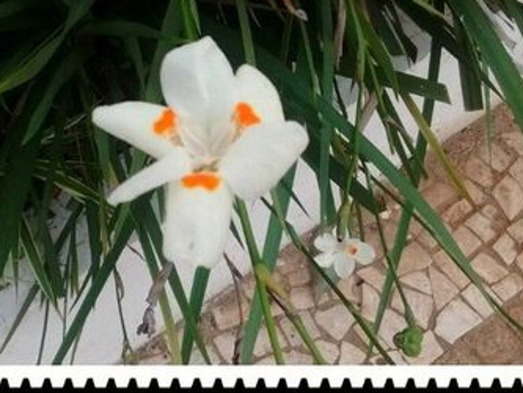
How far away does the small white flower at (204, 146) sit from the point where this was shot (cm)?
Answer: I'd say 37.7 centimeters.
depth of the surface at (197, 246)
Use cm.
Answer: I'd estimate 36.2 centimeters.
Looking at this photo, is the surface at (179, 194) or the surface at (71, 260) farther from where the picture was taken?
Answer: The surface at (71, 260), I'd say.
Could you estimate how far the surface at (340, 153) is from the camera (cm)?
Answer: 48.6 centimeters from the camera.
